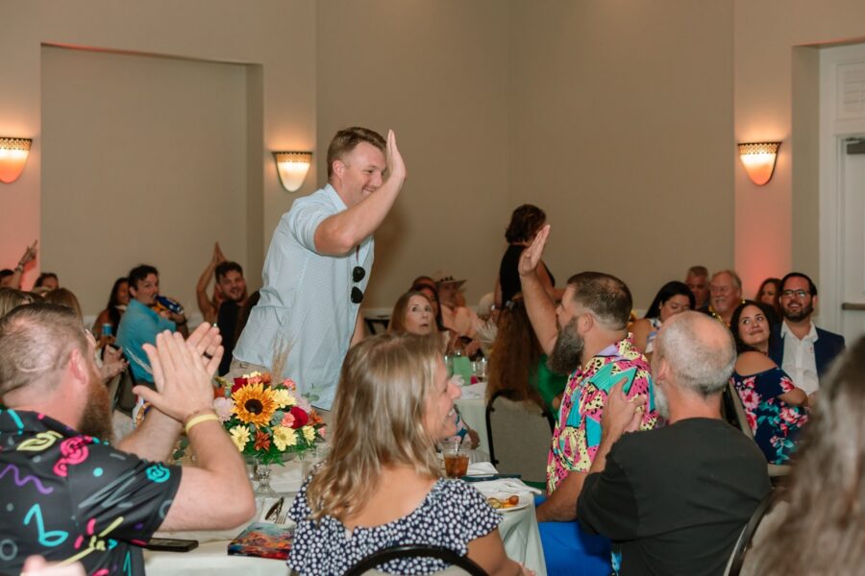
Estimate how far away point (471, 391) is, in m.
6.246
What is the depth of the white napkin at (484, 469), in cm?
385.2
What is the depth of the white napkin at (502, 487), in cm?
351.6
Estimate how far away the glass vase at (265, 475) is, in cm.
342.0
